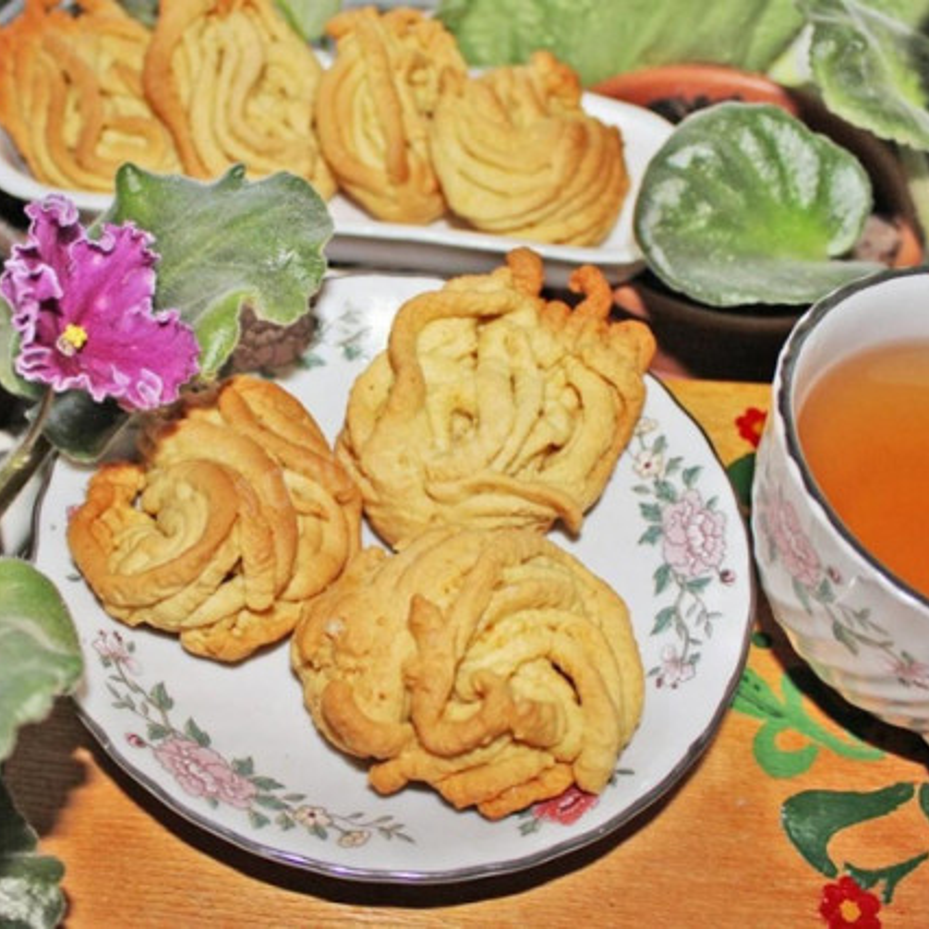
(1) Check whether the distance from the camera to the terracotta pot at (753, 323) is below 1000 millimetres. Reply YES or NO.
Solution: YES.
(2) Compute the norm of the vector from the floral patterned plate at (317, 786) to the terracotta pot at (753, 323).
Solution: I get 198 millimetres.
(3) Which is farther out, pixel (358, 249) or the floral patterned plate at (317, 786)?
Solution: I think pixel (358, 249).
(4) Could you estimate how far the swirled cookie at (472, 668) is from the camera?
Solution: I'd say 479 millimetres.
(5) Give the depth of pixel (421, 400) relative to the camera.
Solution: The depth is 526 millimetres.
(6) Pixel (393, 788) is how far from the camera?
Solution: Pixel (393, 788) sits about 478 millimetres away.
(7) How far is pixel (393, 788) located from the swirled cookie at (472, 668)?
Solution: 31 millimetres or so.
